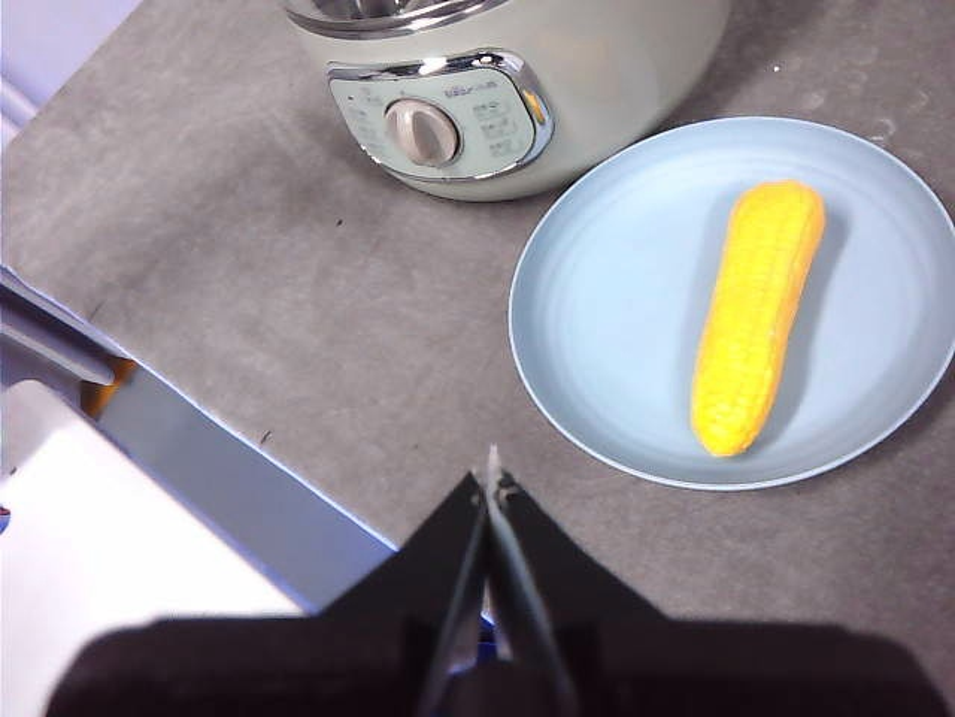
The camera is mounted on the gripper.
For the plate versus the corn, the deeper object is the plate.
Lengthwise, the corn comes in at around 13.0 cm.
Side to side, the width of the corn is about 3.5 cm.
